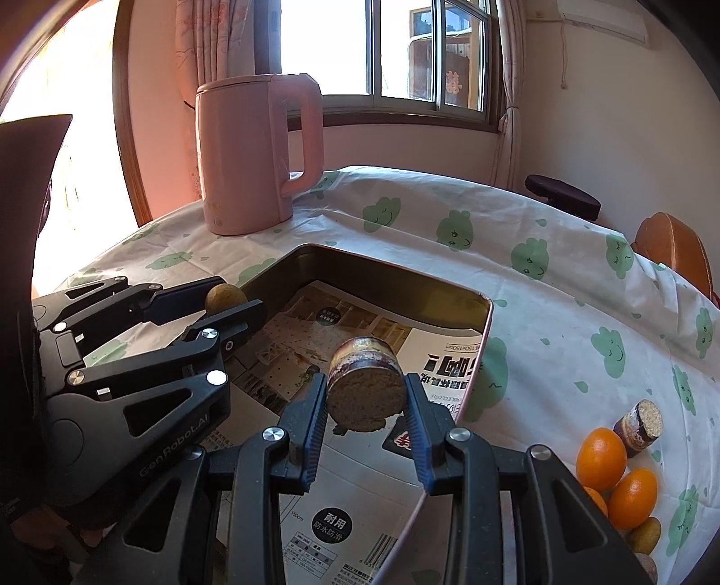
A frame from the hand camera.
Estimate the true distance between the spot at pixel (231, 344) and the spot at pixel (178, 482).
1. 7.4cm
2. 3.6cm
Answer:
1
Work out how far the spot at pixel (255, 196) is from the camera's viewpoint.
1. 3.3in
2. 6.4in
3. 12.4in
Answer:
3
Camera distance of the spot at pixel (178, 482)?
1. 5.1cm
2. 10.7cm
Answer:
1
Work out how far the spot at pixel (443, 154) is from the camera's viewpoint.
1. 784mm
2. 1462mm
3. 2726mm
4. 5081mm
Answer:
2
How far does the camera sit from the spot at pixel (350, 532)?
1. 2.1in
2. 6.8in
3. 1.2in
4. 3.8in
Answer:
4
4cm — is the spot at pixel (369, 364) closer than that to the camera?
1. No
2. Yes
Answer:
1
